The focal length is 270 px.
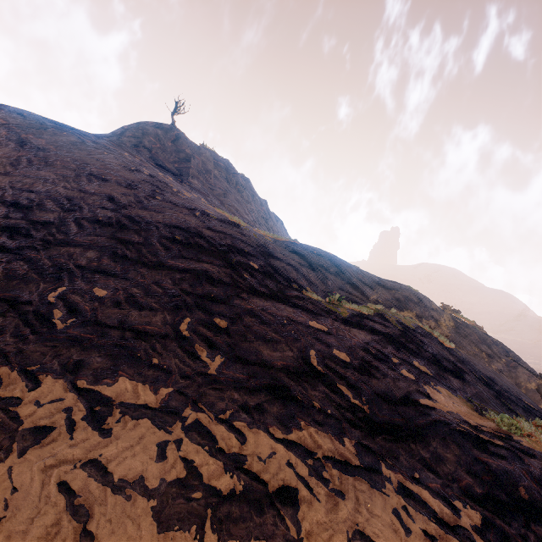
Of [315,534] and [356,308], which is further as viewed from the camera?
[356,308]

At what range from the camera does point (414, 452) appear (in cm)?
449

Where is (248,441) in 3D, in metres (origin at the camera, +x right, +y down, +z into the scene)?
(-0.31, 2.37, 3.77)

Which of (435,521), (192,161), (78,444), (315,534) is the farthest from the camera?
(192,161)

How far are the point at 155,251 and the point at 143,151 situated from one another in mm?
20576

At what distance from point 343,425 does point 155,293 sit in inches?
208

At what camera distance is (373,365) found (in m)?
6.52

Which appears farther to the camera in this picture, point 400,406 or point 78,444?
point 400,406

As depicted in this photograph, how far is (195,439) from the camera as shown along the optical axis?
3.57 meters

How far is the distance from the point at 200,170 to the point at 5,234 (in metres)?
22.7

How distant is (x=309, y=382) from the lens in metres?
5.41

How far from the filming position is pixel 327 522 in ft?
9.81

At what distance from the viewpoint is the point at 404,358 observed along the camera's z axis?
7.33 metres

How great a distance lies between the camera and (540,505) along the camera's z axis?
3941 mm

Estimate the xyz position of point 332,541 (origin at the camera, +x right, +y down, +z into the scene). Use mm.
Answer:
(636, 2804, 2809)

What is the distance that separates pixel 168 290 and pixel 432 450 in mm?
6553

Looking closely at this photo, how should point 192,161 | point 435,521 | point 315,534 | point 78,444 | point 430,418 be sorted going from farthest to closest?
1. point 192,161
2. point 430,418
3. point 435,521
4. point 78,444
5. point 315,534

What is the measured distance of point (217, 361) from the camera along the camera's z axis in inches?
209

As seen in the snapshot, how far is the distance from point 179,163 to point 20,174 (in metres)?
16.6

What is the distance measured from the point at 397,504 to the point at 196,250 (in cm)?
839

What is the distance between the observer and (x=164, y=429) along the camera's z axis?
3.61 metres

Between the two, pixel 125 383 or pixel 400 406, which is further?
pixel 400 406

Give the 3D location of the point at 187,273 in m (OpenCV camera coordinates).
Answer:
(-2.52, 0.09, 8.18)
